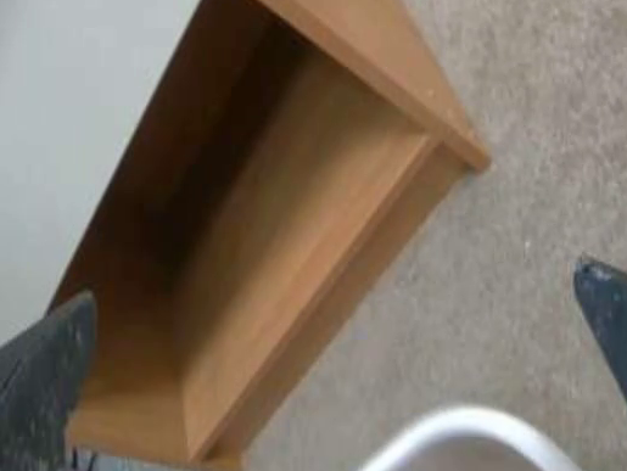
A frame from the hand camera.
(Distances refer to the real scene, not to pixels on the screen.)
Q1. The point at 250,306 and the point at 57,200: distance? A rough figure will do.
A1. Approx. 10 inches.

Q2. From the viewpoint of this shot, is the point at 250,306 under 14 inches away? Answer yes or no.
A2. No.

Q3. Quick one: depth of the point at 527,97? A rough figure will do.
A3. Approx. 21 inches.

Q4. Camera distance of the point at 57,385? A rough figure will do.
A4. Approx. 4 inches.

Q5. How far does the camera sit from the point at 566,248? A rough figure will do.
A5. Approx. 19 inches.

Q6. Which one's further back, the point at 307,128 or the point at 57,200?
A6. The point at 307,128.

Q7. Is it more than 30 inches from the camera to the point at 569,235? Answer yes or no.
A7. No.

